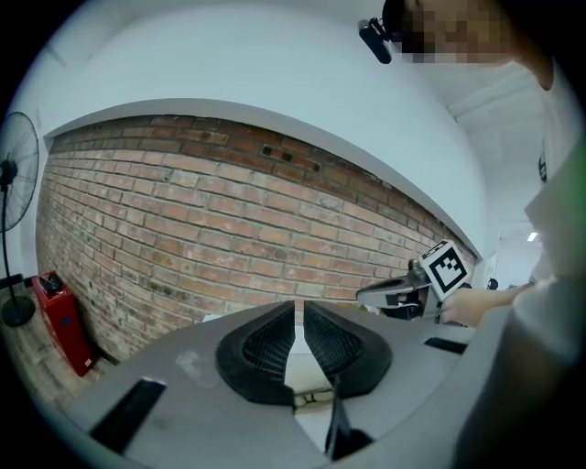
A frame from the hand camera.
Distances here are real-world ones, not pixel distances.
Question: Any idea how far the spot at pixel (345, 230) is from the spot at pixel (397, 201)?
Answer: About 14.3 inches

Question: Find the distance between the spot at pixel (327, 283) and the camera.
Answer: About 20.5 inches

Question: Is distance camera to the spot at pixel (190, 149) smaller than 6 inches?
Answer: No

